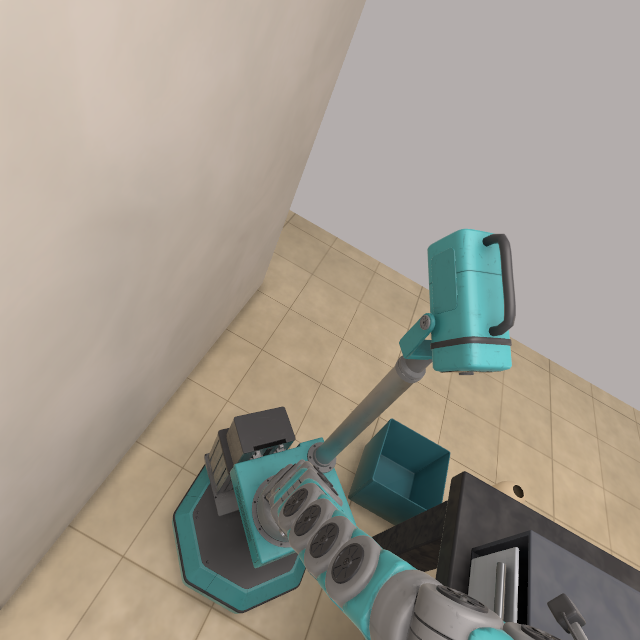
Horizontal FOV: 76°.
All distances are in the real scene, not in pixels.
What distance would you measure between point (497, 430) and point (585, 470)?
0.546 metres

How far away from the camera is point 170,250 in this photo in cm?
91.4

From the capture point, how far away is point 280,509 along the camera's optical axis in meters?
0.718

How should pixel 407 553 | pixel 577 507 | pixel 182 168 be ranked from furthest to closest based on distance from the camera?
pixel 577 507
pixel 407 553
pixel 182 168

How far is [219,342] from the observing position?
6.235 feet

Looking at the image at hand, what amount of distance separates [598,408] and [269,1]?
282.4 centimetres

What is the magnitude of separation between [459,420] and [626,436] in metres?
1.224

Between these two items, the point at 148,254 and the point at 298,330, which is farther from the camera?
the point at 298,330

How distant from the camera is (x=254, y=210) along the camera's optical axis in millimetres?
1352

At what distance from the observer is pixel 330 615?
140.1cm

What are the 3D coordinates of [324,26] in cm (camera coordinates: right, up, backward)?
(1.2, 75.2, -105.6)

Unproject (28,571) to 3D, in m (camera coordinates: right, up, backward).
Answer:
(-0.835, -0.721, -1.180)

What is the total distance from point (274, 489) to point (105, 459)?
71.5cm

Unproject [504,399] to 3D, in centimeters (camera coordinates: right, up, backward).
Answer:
(104.3, -45.0, -232.9)

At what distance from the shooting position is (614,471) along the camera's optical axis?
7.509 feet

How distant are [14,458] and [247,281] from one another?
3.880 feet

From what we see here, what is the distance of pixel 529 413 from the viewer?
7.649 ft

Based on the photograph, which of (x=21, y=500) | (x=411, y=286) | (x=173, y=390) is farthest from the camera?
(x=411, y=286)

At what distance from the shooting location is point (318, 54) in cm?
112.5

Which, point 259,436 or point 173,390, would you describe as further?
point 173,390

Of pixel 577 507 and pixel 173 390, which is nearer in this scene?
pixel 173 390

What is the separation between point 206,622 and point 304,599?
0.325m

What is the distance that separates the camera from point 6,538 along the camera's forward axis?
92.2 cm
